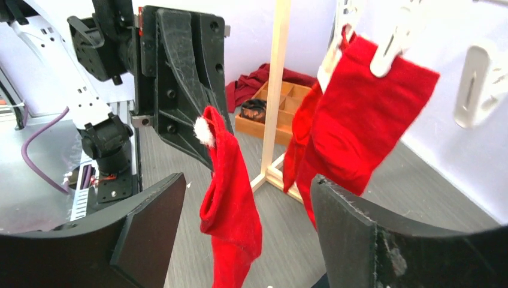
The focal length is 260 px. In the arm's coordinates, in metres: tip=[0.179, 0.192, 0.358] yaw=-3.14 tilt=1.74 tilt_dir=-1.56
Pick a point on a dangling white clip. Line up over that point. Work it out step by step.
Dangling white clip: pixel (342, 14)
Where the gripper would land: (244, 195)
Error right in the picture ~ 0.083 m
Error up in the picture ~ 0.153 m
Picture right, in the arm's axes = (cos(yaw), sin(yaw)) = (cos(-3.14), sin(-3.14)) = (-1.000, -0.002)
Picture up, in the arm's axes = (-sin(yaw), cos(yaw)) = (0.002, -1.000)
Move = error right * picture right + error up * picture up = 0.083 * (-1.000, -0.002) + 0.153 * (0.002, -1.000) = (-0.083, -0.153) m
Goal = tip + move = (0.179, 0.192) + (-0.083, -0.153) = (0.096, 0.039) m
Length of the move = sqrt((-0.083)**2 + (-0.153)**2) = 0.174 m
Lined up already (within 0.02 m)? 0.174 >= 0.02, so no
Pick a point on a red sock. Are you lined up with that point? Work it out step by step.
Red sock: pixel (302, 120)
Where the gripper would land: (244, 195)
Error right in the picture ~ 0.065 m
Error up in the picture ~ 0.147 m
Picture right, in the arm's axes = (cos(yaw), sin(yaw)) = (cos(-3.14), sin(-3.14)) = (-1.000, -0.002)
Picture up, in the arm's axes = (-sin(yaw), cos(yaw)) = (0.002, -1.000)
Move = error right * picture right + error up * picture up = 0.065 * (-1.000, -0.002) + 0.147 * (0.002, -1.000) = (-0.065, -0.147) m
Goal = tip + move = (0.179, 0.192) + (-0.065, -0.147) = (0.114, 0.045) m
Length of the move = sqrt((-0.065)**2 + (-0.147)**2) = 0.161 m
Lined up (within 0.02 m)? 0.161 >= 0.02, so no
